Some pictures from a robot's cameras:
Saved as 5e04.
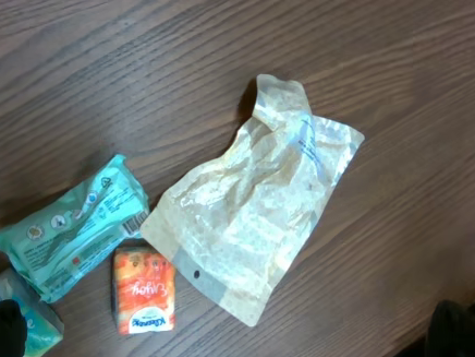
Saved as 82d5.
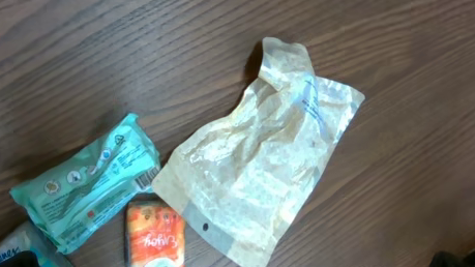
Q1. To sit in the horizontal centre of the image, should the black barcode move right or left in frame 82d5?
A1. right

